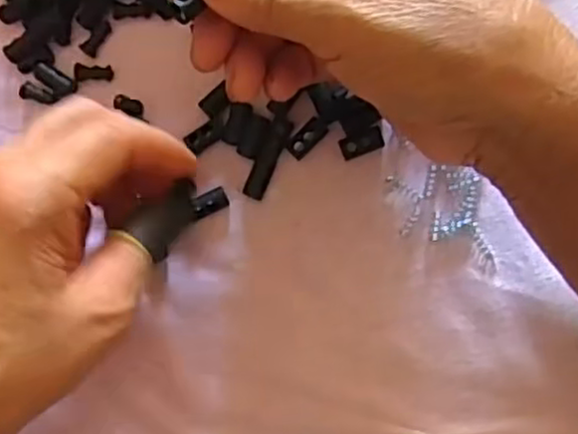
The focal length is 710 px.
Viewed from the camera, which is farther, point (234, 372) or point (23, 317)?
point (234, 372)

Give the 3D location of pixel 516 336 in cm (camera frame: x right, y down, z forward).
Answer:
(9.3, 5.0, 29.0)

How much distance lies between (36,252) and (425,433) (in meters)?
0.170

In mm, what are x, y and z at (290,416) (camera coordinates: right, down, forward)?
(1, 86, 298)

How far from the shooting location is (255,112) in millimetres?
309

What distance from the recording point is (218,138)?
31.0 cm

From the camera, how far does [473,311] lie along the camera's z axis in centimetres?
29.4

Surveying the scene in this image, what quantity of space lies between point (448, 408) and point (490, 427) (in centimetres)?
1.8

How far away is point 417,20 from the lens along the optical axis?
0.693ft

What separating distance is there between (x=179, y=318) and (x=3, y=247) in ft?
0.353

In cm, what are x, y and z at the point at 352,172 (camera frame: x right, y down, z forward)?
(2.7, -1.8, 30.4)

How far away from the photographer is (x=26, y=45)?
0.323 meters

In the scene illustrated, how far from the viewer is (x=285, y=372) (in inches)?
11.80

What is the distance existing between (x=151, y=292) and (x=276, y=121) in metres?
0.092

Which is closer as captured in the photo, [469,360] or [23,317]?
[23,317]

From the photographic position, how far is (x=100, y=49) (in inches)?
12.75

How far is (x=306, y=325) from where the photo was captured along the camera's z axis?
300mm

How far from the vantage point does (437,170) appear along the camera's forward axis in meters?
0.299

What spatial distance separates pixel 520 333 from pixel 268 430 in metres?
0.113

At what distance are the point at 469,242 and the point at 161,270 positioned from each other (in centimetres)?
13.2
